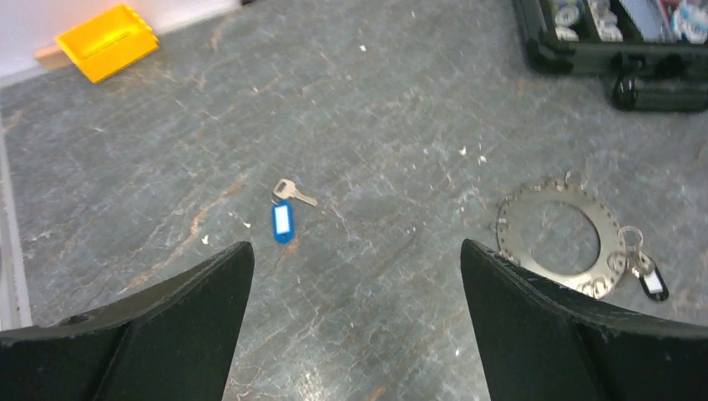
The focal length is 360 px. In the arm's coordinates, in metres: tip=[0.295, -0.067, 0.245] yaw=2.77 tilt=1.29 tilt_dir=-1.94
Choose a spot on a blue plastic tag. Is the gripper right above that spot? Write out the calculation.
Blue plastic tag: pixel (284, 225)
Spot straight below the gripper: (361, 312)
Gap right in the picture ~ -0.082 m
Gap up in the picture ~ 0.092 m
Picture right, in the arm's axes = (cos(yaw), sin(yaw)) = (cos(2.77), sin(2.77)) = (-0.932, 0.363)
Picture up, in the arm's axes = (-sin(yaw), cos(yaw)) = (-0.363, -0.932)
Move = gap right * picture right + gap up * picture up = -0.082 * (-0.932, 0.363) + 0.092 * (-0.363, -0.932) = (0.043, -0.116) m
Goal = tip + move = (0.295, -0.067) + (0.043, -0.116) = (0.338, -0.183) m
Distance to move = sqrt(0.043**2 + (-0.116)**2) = 0.124 m
Lined up (within 0.02 m)? 0.124 >= 0.02, so no
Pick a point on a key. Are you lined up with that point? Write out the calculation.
Key: pixel (286, 191)
Spot straight below the gripper: (361, 312)
Gap right in the picture ~ -0.083 m
Gap up in the picture ~ 0.134 m
Picture right, in the arm's axes = (cos(yaw), sin(yaw)) = (cos(2.77), sin(2.77)) = (-0.932, 0.363)
Picture up, in the arm's axes = (-sin(yaw), cos(yaw)) = (-0.363, -0.932)
Move = gap right * picture right + gap up * picture up = -0.083 * (-0.932, 0.363) + 0.134 * (-0.363, -0.932) = (0.029, -0.155) m
Goal = tip + move = (0.295, -0.067) + (0.029, -0.155) = (0.324, -0.222) m
Distance to move = sqrt(0.029**2 + (-0.155)**2) = 0.158 m
Lined up (within 0.02 m)? 0.158 >= 0.02, so no
